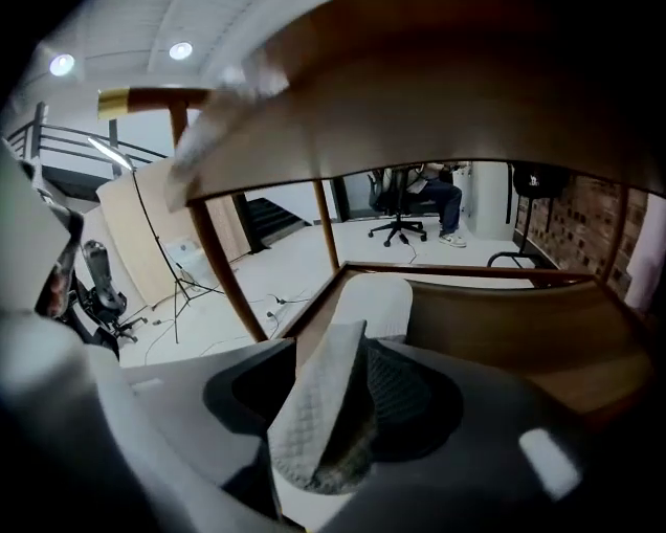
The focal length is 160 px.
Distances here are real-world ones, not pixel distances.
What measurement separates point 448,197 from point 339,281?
59.34 inches

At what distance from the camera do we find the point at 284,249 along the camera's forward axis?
7.256ft

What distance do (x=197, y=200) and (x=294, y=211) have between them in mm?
3458

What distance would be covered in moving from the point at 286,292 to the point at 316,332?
1.03 m

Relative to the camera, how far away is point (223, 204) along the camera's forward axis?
2.02 metres

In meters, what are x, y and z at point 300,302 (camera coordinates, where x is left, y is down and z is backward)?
(0.226, 0.245, -1.060)

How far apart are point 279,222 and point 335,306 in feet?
10.20

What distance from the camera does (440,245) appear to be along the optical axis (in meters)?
1.33

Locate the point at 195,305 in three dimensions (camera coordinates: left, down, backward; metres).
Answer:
(1.425, 0.408, -1.308)

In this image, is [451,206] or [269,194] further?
[269,194]

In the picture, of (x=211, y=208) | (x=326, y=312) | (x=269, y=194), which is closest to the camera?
(x=326, y=312)

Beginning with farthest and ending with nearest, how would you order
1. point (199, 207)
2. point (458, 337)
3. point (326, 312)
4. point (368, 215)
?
1. point (368, 215)
2. point (326, 312)
3. point (458, 337)
4. point (199, 207)

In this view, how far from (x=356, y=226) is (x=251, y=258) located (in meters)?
1.70

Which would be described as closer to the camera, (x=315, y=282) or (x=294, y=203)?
(x=315, y=282)

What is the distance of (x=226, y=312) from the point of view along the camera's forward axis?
111.5cm

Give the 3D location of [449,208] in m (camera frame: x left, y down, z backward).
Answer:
(-1.086, -0.531, -1.239)

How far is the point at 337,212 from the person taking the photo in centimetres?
285.2

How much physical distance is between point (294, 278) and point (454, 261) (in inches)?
53.32

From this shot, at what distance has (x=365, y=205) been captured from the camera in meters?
2.75

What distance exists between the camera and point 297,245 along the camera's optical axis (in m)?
2.27

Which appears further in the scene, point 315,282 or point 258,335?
point 315,282

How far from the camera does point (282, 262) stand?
179.4 cm

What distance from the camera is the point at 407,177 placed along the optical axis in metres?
1.27
